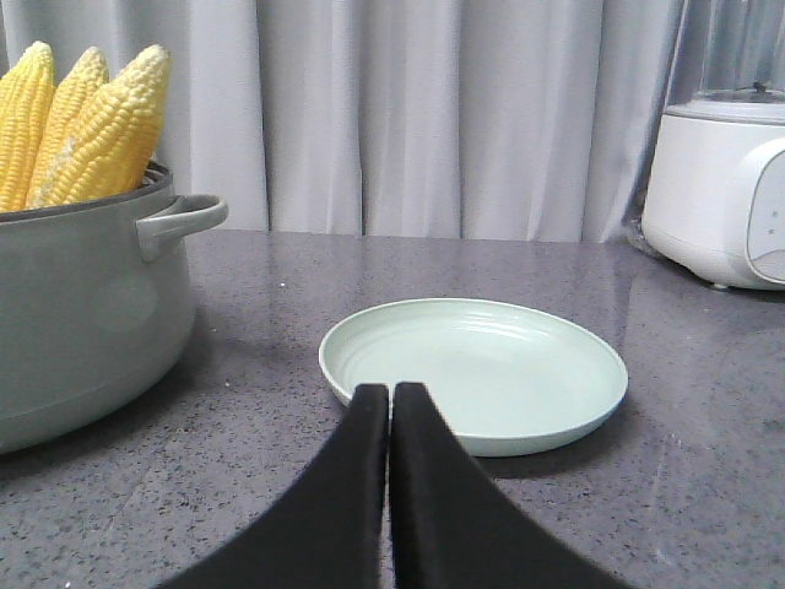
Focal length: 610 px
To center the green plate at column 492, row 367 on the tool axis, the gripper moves 7.3 cm right and 14.4 cm down.
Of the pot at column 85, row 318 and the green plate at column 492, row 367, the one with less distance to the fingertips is the pot.
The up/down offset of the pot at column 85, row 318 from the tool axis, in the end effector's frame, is 6.2 cm down.
